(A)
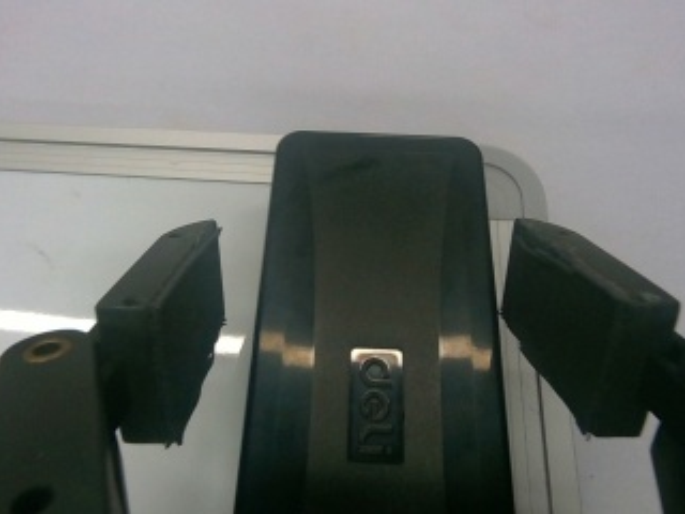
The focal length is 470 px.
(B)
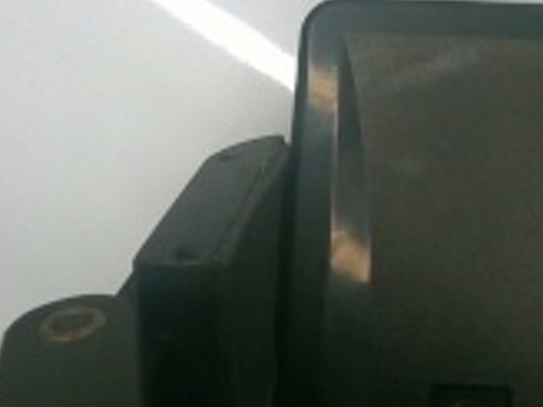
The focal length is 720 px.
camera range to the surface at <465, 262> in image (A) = 10.0 cm
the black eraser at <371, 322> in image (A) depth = 9.5 cm
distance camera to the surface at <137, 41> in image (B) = 14.3 cm
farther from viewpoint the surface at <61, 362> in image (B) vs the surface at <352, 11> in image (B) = the surface at <352, 11> in image (B)
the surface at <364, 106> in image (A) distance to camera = 16.8 cm
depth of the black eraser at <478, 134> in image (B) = 8.3 cm
